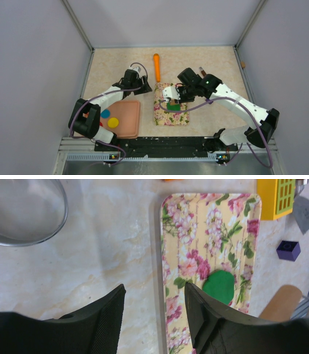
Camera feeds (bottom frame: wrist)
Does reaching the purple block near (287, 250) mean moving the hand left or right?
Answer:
right
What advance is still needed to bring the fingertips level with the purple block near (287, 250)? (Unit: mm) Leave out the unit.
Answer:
182
